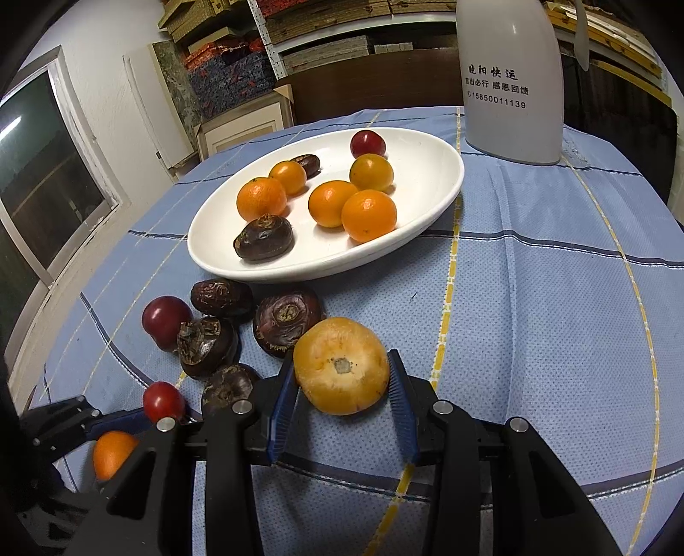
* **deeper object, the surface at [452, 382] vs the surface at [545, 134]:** The surface at [545, 134].
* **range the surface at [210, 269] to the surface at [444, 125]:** 38.8 cm.
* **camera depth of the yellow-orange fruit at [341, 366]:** 10.1 cm.
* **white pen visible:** False.
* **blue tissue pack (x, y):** Not in this picture.
